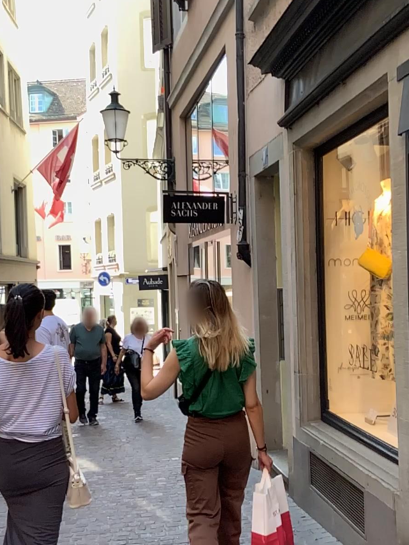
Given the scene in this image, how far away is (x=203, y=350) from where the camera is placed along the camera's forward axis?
342 centimetres

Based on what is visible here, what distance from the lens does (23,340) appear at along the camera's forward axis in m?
3.22

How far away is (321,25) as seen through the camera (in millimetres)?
4369

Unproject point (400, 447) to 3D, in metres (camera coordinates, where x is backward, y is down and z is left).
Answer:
(-3.61, 0.87, -0.98)

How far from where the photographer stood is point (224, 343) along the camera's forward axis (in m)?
3.42

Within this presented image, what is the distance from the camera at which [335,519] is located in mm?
4656

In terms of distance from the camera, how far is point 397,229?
357cm

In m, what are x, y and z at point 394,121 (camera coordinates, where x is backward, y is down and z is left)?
(-3.53, -0.71, -0.90)

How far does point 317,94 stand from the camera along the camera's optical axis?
4.61 m

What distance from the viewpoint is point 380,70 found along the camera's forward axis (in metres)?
3.67

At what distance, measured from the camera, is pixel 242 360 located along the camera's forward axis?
11.5 feet

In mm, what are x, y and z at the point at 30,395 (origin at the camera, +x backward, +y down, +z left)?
(-3227, 539, 761)
